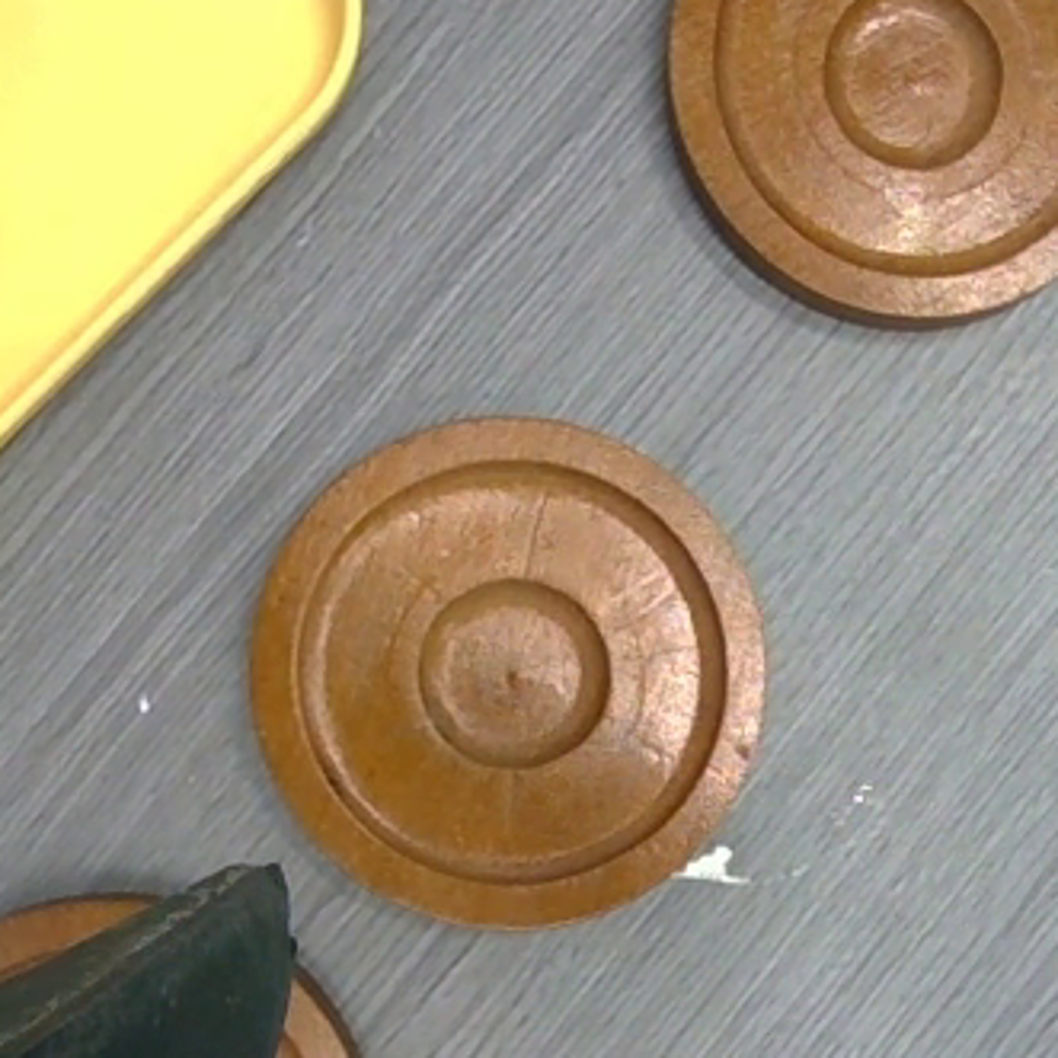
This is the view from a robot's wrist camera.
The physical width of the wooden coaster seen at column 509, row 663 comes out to 10.8 centimetres.
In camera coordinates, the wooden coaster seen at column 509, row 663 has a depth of 30.1 centimetres.
